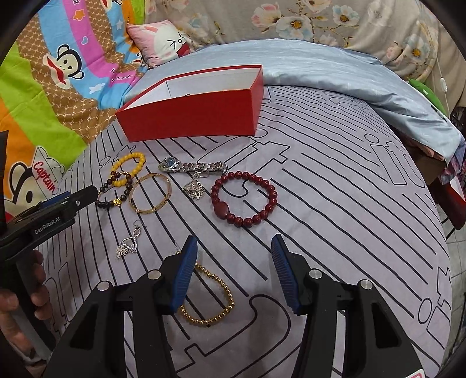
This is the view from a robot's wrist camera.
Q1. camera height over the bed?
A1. 0.14 metres

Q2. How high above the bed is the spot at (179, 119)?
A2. 0.03 metres

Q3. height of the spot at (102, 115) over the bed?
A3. 0.02 metres

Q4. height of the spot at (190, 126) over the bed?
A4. 0.02 metres

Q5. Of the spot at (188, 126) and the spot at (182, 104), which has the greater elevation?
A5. The spot at (182, 104)

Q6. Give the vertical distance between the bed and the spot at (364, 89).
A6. 0.02 metres

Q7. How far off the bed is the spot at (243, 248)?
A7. 0.00 metres

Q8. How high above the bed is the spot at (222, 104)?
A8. 0.05 metres

